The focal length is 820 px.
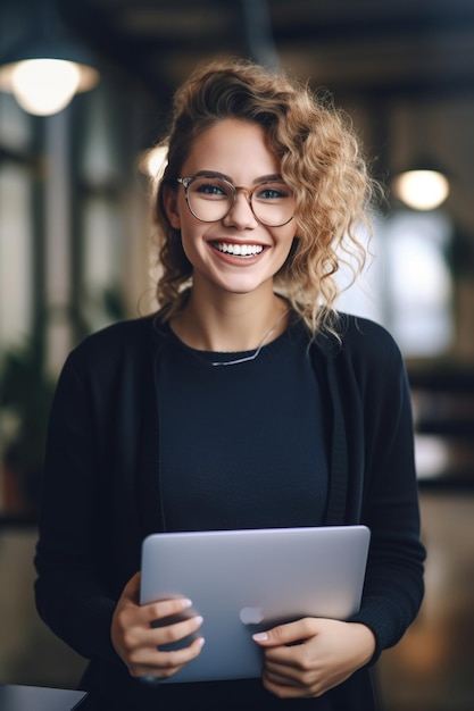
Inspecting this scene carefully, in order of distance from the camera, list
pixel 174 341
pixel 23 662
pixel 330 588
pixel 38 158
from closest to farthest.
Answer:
1. pixel 330 588
2. pixel 174 341
3. pixel 23 662
4. pixel 38 158

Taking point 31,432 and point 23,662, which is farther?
point 31,432

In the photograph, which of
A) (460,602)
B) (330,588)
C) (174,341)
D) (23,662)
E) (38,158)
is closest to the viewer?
(330,588)

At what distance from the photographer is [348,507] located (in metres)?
1.32

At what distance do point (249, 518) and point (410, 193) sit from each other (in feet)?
14.8

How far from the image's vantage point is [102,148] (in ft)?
23.7

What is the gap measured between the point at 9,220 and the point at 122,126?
2.51m

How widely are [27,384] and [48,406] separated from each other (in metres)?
0.17

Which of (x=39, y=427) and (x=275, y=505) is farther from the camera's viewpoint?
(x=39, y=427)

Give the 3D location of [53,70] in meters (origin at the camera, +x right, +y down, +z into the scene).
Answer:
(-0.69, -1.07, 3.11)

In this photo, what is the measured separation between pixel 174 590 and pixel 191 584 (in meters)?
0.03

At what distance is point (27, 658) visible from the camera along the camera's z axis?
3.14 m

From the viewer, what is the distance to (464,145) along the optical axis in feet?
29.1

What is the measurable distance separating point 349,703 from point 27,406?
10.8 ft

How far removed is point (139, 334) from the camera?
1.43 metres

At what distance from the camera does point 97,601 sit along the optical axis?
1274 mm

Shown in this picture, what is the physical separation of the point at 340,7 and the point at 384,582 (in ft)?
18.6

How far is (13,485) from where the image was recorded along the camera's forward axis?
3955mm

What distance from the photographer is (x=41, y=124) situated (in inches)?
235

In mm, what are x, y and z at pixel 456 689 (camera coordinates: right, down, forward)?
(834, 1272, 3131)

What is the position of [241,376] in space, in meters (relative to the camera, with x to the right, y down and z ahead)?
(0.01, 0.04, 1.38)

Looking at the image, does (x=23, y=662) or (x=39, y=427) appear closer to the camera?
(x=23, y=662)

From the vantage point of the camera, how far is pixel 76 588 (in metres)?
1.30
